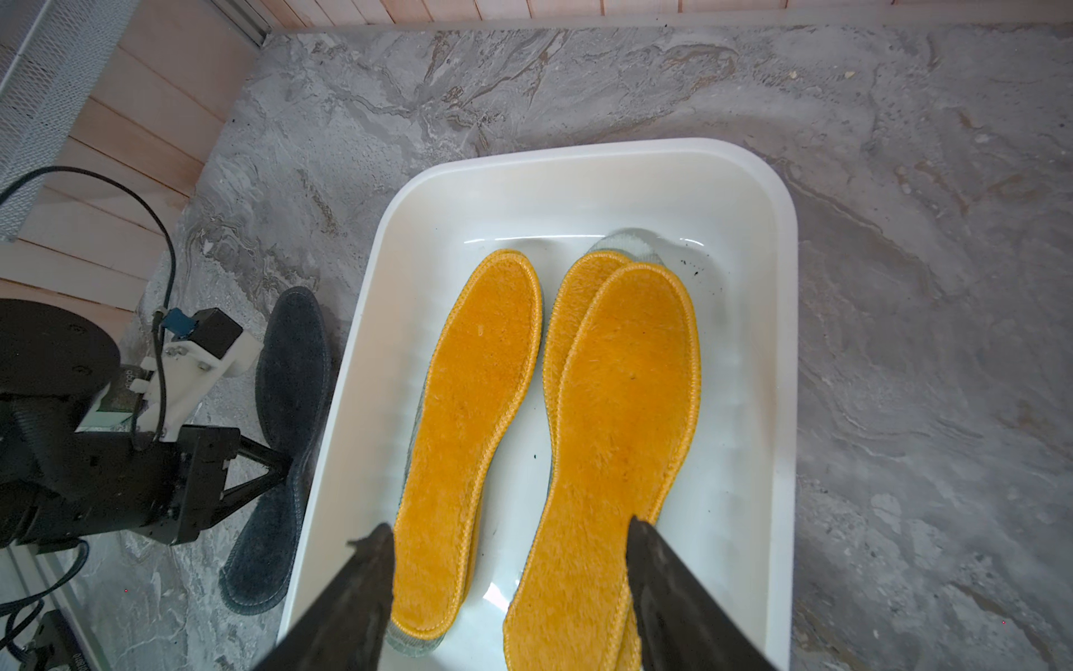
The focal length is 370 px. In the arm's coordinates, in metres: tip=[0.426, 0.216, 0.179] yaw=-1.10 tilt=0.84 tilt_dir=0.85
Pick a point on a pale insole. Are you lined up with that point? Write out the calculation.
Pale insole: pixel (631, 241)
Going straight down, the gripper lands at: (605, 495)
Offset right in the picture ≈ 0.024 m
Offset up in the picture ≈ 0.149 m
Picture right, in the arm's axes = (cos(yaw), sin(yaw)) = (cos(-1.10), sin(-1.10)) = (0.454, -0.891)
Picture up, in the arm's axes = (-sin(yaw), cos(yaw)) = (0.891, 0.454)
Move = offset right * picture right + offset up * picture up = 0.024 * (0.454, -0.891) + 0.149 * (0.891, 0.454) = (0.144, 0.046) m
Goal = tip + move = (0.426, 0.216) + (0.144, 0.046) = (0.570, 0.262) m
Length of the move = sqrt(0.144^2 + 0.046^2) = 0.151 m
Lined up (within 0.02 m)? 0.151 >= 0.02, so no
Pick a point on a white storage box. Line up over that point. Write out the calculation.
White storage box: pixel (579, 155)
Going straight down, the gripper lands at: (605, 495)
Offset right in the picture ≈ 0.002 m
Offset up in the picture ≈ 0.183 m
Picture right, in the arm's axes = (cos(yaw), sin(yaw)) = (cos(-1.10), sin(-1.10)) = (0.454, -0.891)
Picture up, in the arm's axes = (-sin(yaw), cos(yaw)) = (0.891, 0.454)
Move = offset right * picture right + offset up * picture up = 0.002 * (0.454, -0.891) + 0.183 * (0.891, 0.454) = (0.164, 0.081) m
Goal = tip + move = (0.426, 0.216) + (0.164, 0.081) = (0.590, 0.297) m
Length of the move = sqrt(0.164^2 + 0.081^2) = 0.183 m
Lined up before the move (within 0.02 m)? 0.183 >= 0.02, so no
